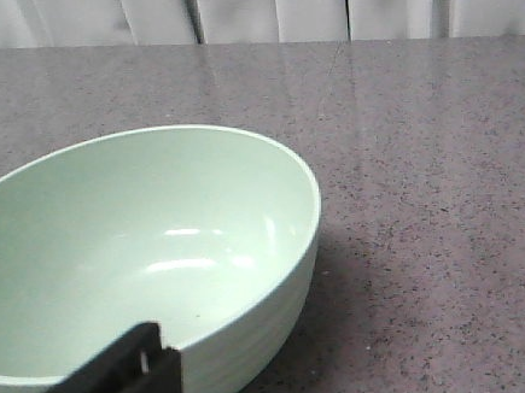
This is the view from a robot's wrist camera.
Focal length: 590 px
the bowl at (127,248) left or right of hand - left
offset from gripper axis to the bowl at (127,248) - 5.9 inches left, 3.8 inches down
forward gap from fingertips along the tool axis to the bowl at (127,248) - 10.0 inches
